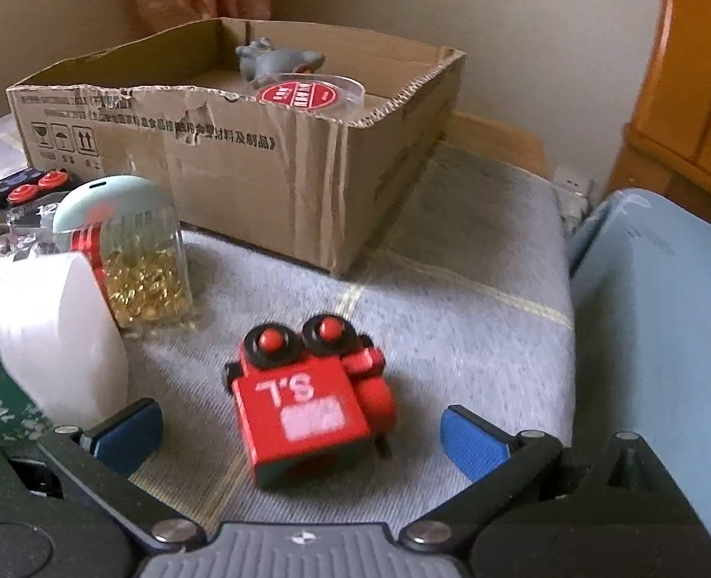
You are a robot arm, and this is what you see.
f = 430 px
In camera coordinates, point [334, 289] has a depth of 19.9 cm.
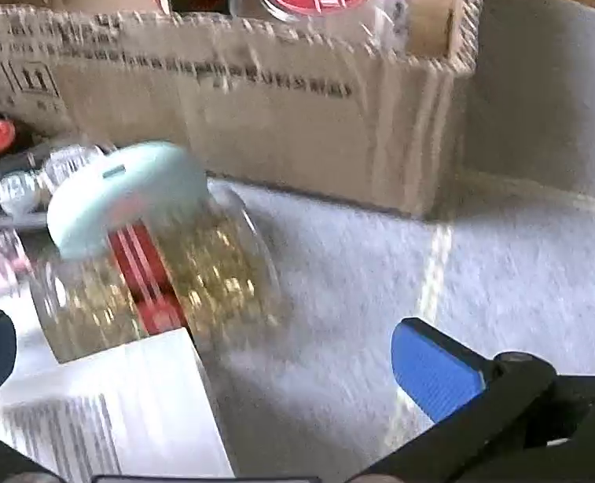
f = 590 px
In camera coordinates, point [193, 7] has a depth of 25.8 cm.
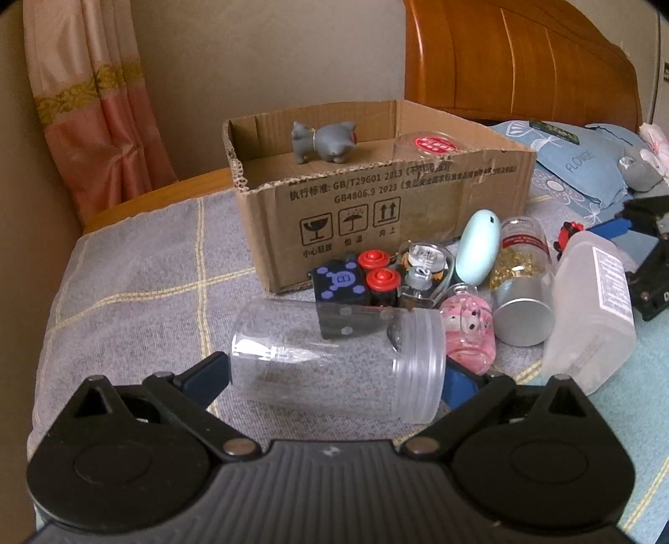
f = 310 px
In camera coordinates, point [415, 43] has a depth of 62.4 cm.
